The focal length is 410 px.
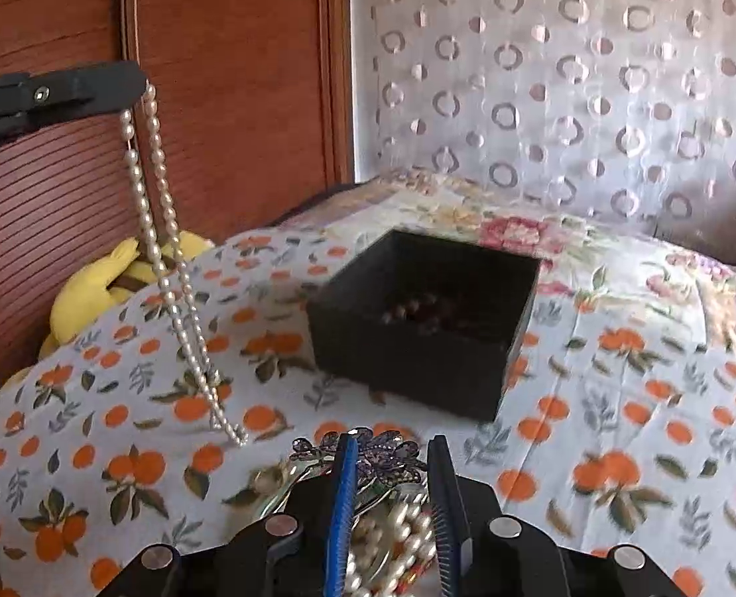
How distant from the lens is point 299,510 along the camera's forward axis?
0.266ft

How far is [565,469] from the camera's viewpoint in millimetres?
194

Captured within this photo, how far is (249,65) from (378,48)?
4.355 feet

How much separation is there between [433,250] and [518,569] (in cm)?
28.4

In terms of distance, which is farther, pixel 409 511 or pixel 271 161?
pixel 271 161

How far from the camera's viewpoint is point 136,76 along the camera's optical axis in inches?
4.47

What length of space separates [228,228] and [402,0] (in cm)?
167.5

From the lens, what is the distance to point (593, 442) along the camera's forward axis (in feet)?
0.679

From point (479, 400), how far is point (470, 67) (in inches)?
81.78

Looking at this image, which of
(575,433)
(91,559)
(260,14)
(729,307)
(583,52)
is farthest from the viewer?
(583,52)

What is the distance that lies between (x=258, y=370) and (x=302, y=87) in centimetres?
116.4

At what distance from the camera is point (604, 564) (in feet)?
0.186

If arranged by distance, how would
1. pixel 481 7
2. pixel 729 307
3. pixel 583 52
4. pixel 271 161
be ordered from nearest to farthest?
1. pixel 729 307
2. pixel 271 161
3. pixel 583 52
4. pixel 481 7

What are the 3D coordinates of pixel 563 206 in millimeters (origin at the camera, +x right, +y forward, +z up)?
(997, 1907, 500)

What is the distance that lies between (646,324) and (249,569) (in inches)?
14.40

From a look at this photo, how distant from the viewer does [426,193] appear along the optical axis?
53.11 inches

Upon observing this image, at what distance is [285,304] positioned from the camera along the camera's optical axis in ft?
1.169

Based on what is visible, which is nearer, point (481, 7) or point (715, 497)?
point (715, 497)

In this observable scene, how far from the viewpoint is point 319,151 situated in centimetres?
134.9

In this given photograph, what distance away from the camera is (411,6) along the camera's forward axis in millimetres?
1780

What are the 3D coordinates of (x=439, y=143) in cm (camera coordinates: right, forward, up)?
(37.8, 211.8, 86.2)

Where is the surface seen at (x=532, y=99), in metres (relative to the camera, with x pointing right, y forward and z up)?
(0.784, 1.731, 1.010)
